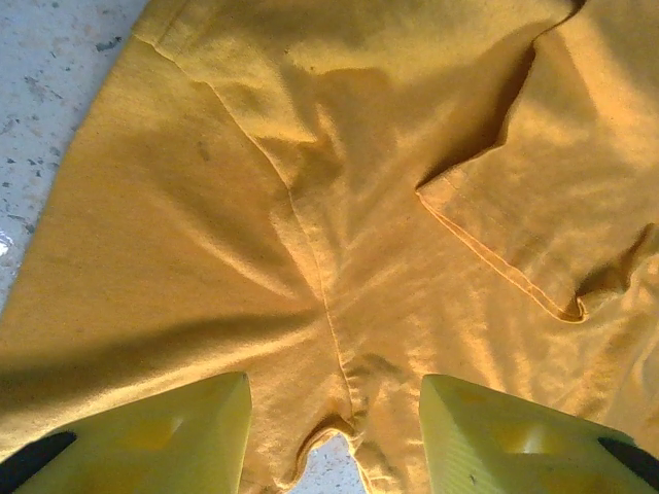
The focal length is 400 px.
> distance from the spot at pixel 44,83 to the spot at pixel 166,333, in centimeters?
9.8 centimeters.
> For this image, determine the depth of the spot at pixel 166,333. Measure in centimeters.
16.5 centimeters.
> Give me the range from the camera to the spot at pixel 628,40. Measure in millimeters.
191 millimeters.
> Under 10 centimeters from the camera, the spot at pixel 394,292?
No.
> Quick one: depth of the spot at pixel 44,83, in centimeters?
12.0 centimeters.
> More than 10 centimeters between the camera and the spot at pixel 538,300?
Yes.
